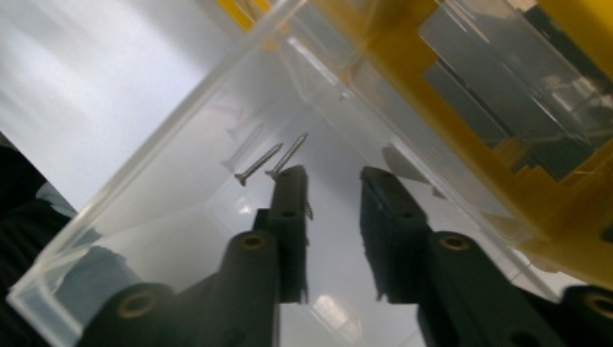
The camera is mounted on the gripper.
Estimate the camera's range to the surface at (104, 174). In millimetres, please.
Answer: about 358 millimetres
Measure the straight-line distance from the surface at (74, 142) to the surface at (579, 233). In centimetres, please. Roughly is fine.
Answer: about 44 centimetres
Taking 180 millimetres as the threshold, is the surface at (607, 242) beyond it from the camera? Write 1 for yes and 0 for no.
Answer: 0
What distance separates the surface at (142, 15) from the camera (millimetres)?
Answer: about 352 millimetres
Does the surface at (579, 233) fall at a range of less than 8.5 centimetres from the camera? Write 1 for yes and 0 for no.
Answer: 0
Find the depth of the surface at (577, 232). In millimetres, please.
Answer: about 124 millimetres
